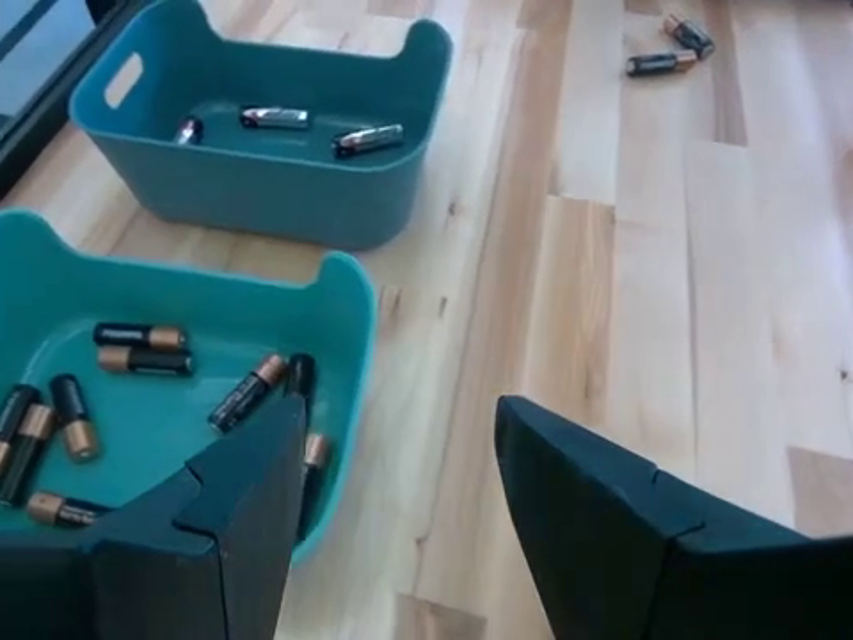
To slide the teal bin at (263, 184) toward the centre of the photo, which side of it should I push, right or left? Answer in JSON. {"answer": "left"}
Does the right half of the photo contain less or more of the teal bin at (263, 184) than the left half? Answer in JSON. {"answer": "less"}
